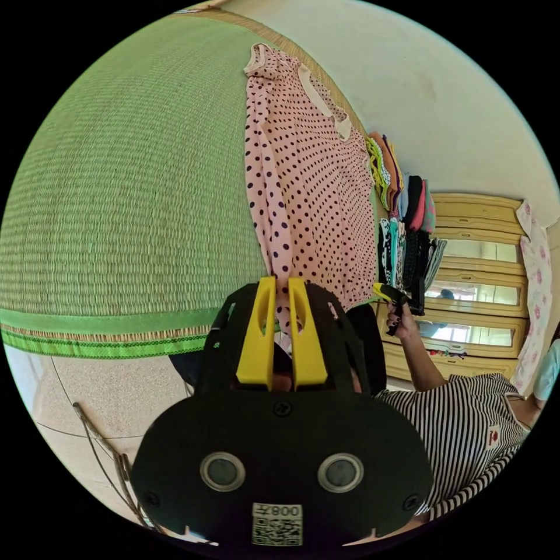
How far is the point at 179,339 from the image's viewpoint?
0.136 metres

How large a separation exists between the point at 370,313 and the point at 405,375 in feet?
4.811

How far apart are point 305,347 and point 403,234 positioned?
0.912m

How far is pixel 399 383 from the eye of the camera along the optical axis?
131.0 centimetres

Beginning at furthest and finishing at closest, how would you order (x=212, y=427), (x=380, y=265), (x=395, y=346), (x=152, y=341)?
(x=395, y=346) → (x=380, y=265) → (x=152, y=341) → (x=212, y=427)

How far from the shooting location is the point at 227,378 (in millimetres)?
61

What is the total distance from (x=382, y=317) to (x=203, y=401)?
1.827 metres

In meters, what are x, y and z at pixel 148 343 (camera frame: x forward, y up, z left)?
(0.116, -0.053, 0.123)

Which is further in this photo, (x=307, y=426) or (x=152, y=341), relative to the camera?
(x=152, y=341)

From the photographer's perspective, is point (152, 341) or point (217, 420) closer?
point (217, 420)

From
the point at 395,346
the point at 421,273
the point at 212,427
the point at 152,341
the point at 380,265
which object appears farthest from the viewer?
the point at 395,346

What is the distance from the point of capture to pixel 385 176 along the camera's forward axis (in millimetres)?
622

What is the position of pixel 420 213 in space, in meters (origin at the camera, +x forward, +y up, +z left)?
(0.855, 0.523, -0.994)

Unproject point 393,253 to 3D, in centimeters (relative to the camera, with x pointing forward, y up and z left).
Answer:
(69.5, 16.2, -55.0)

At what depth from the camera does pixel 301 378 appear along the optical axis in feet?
0.203

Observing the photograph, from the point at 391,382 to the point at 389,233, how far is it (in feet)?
5.202

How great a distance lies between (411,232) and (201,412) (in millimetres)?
1375

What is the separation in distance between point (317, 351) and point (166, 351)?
14.5 centimetres

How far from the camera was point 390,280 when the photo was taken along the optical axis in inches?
27.66

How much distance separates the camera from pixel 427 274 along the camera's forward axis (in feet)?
2.788

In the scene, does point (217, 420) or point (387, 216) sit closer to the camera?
point (217, 420)

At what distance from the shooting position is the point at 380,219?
0.771 meters

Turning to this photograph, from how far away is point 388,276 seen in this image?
70.4 centimetres
